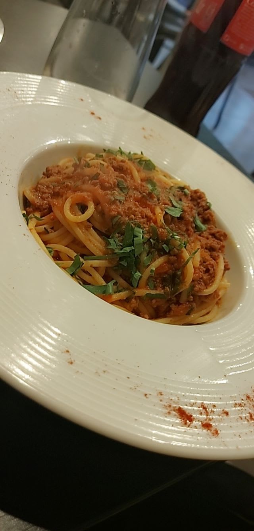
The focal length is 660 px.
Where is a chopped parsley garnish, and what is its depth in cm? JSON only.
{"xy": [101, 288], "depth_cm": 37.9}
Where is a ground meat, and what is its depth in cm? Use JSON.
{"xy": [144, 214], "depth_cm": 40.4}
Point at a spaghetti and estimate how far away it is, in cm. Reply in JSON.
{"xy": [131, 236], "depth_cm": 39.1}
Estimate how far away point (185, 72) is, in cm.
53.9
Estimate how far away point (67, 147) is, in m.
0.45
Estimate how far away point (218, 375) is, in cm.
33.5
